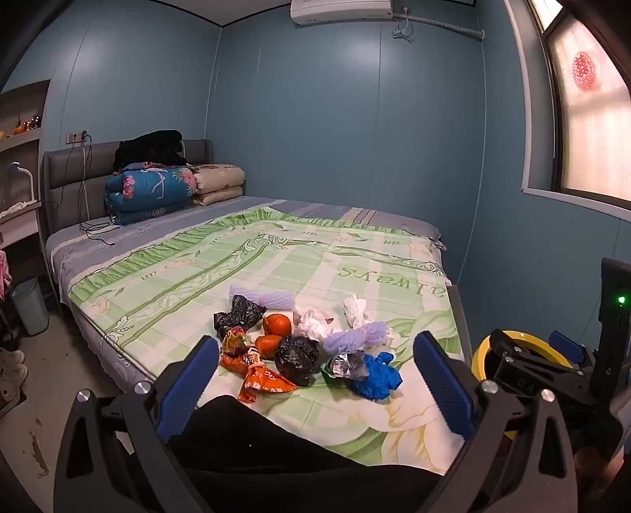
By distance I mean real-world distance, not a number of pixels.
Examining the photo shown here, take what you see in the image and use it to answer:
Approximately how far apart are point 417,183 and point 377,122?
1.895 feet

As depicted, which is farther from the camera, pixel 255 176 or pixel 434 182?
pixel 255 176

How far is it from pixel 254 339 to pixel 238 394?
0.137 m

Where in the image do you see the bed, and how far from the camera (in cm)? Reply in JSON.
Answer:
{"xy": [276, 253], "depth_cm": 86.0}

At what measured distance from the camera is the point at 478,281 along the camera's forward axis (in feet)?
4.141

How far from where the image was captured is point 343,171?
1862mm

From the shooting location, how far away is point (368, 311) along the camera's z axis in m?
0.555

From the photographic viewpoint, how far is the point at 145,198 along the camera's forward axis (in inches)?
47.19

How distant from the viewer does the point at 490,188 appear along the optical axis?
1.205 meters

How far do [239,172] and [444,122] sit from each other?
1.826 m

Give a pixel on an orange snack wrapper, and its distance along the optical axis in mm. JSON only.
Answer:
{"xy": [260, 375], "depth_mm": 301}

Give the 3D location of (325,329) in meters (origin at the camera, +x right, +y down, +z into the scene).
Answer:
(0.017, 0.104, 0.403)

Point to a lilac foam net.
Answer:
(355, 339)

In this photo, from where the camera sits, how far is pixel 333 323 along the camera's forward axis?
512 millimetres

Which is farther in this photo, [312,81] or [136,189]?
[312,81]

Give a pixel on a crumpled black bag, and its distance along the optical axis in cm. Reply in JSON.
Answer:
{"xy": [297, 358], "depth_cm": 34.1}

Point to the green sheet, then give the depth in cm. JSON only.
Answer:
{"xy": [221, 276], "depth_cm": 67.8}

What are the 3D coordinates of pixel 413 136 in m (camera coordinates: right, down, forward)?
(0.736, -0.997, 1.536)

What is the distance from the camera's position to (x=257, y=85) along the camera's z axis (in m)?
1.822

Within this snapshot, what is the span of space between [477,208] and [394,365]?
1670 millimetres

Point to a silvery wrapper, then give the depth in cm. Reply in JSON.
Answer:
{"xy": [344, 365], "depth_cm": 32.7}

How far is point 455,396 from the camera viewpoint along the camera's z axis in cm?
7.5

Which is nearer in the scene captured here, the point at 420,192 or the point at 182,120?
the point at 420,192
